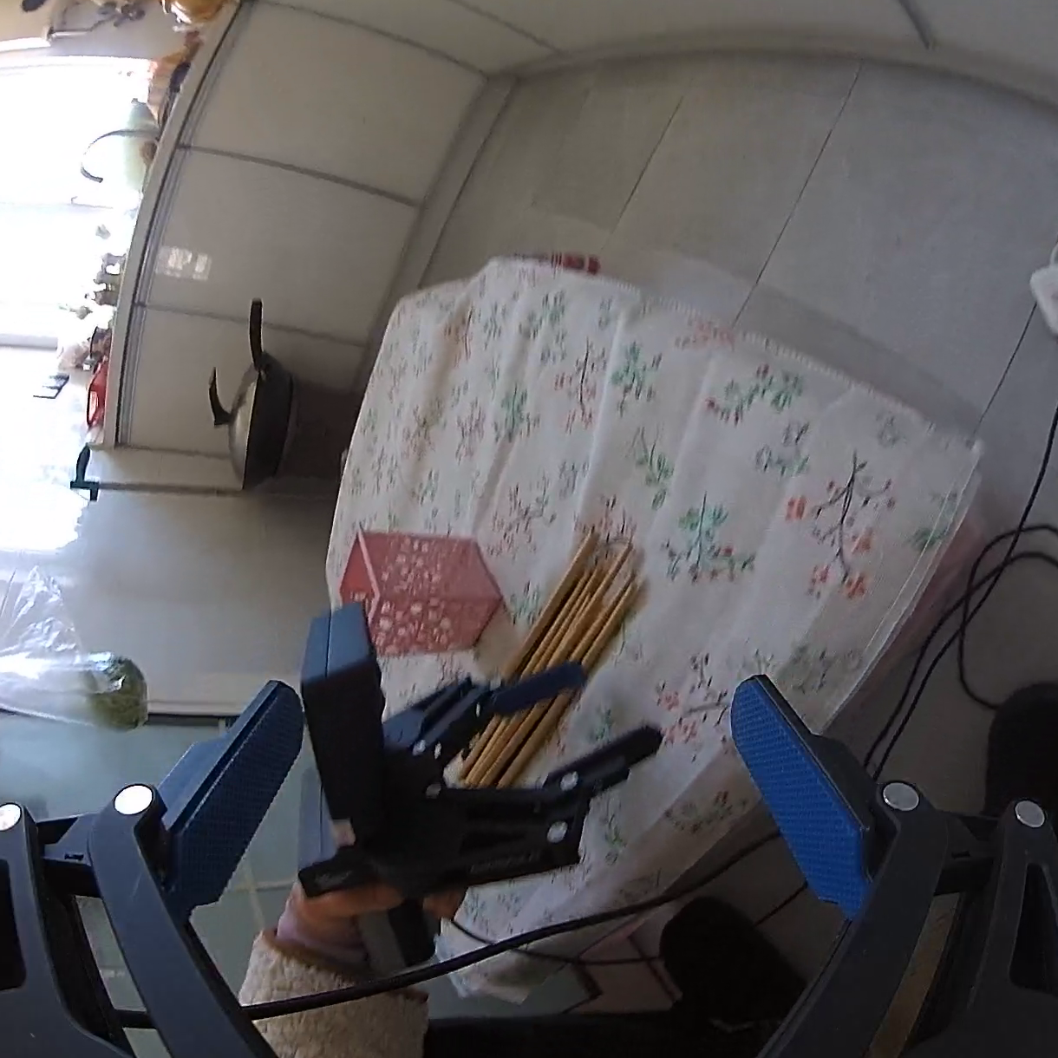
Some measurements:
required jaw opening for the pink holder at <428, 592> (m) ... 0.091
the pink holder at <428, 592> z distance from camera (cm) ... 37.2
